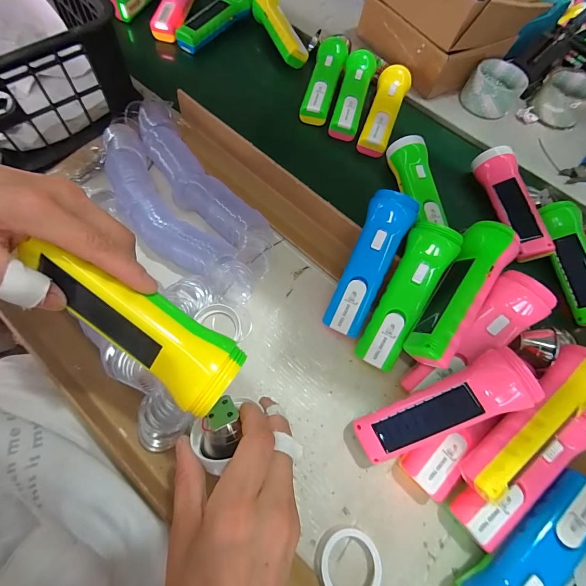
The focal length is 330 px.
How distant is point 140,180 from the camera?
1.281 ft

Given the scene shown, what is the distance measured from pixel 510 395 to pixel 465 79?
0.56 meters

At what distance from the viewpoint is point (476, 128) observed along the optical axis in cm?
56.7

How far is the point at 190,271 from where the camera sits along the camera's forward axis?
385mm

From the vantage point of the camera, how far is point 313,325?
0.39 meters

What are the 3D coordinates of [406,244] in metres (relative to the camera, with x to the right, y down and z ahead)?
(0.119, -0.054, 0.358)

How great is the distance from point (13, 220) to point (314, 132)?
1.514ft

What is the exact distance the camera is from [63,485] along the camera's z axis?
0.917 feet

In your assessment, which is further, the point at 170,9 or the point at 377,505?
the point at 170,9

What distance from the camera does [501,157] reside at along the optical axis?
1.553 ft

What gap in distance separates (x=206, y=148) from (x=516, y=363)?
45.6 centimetres

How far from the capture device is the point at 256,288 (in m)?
0.39

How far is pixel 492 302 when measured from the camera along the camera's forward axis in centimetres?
32.8

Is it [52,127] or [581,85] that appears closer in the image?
[52,127]

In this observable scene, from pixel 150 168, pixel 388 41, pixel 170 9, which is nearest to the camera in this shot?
pixel 150 168

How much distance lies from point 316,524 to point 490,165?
1.643ft

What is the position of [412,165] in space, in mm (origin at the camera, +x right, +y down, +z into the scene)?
(161, -175, 452)

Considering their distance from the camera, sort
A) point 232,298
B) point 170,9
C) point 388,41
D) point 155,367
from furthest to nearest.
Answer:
point 388,41 > point 170,9 > point 232,298 > point 155,367

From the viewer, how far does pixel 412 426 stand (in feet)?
1.03

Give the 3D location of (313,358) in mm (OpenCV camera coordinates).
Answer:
(21, 71, 376)

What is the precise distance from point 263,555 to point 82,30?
1.657 ft

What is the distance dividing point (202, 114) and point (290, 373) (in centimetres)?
36.2

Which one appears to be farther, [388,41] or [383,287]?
[388,41]
